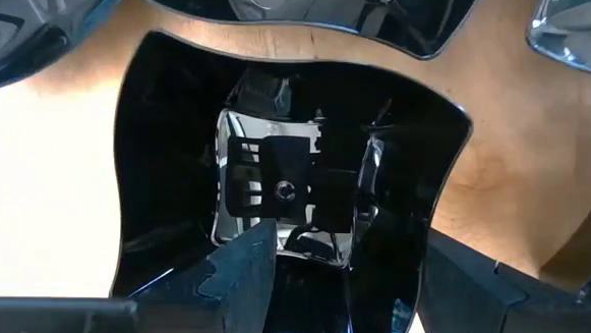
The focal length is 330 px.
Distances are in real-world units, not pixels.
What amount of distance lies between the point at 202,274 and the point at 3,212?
0.159 metres

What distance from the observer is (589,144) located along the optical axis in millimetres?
118

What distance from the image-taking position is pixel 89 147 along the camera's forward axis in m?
0.150

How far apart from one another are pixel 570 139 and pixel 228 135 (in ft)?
0.412

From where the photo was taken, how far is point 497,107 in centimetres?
12.0

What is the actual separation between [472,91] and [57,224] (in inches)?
7.66

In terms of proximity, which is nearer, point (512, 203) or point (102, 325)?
point (102, 325)

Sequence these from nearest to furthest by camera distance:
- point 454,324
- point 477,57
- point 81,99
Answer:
point 454,324 < point 477,57 < point 81,99

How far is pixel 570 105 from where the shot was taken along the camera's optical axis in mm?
116

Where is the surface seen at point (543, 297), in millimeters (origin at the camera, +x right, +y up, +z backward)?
(44, -23, -56)

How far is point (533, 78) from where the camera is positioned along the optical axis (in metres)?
0.116

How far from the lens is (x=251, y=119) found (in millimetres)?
121

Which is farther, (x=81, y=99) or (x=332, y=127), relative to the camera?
(x=81, y=99)

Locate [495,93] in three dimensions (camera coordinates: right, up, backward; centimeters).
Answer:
(7.3, 2.7, -11.9)

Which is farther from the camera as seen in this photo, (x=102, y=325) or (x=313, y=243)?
(x=313, y=243)

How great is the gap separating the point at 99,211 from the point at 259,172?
0.293 ft

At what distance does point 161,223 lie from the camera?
12.2cm

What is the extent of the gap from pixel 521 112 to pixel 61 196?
20.1cm

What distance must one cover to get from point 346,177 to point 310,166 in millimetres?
14

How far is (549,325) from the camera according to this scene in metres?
0.047

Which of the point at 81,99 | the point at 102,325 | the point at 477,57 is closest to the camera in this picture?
the point at 102,325

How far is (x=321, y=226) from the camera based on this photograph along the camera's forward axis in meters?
0.127

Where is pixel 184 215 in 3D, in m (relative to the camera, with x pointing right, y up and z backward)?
(-0.043, -0.019, -0.127)
